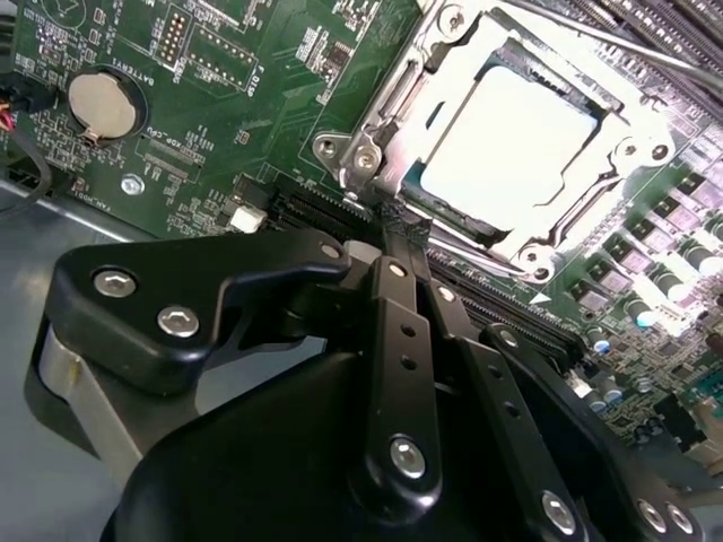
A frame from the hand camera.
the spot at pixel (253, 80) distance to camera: 13.7 centimetres
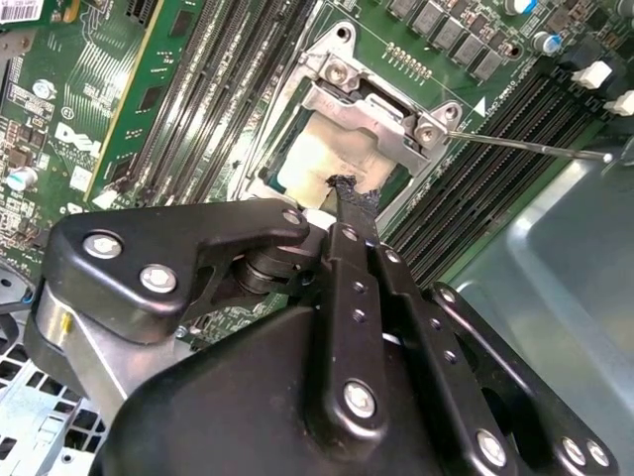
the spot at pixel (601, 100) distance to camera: 15.2 centimetres
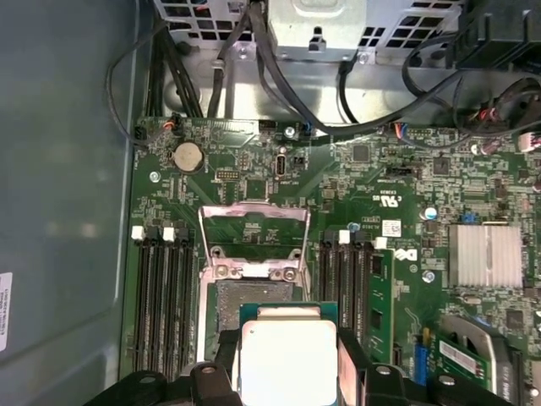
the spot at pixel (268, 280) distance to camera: 22.8 centimetres
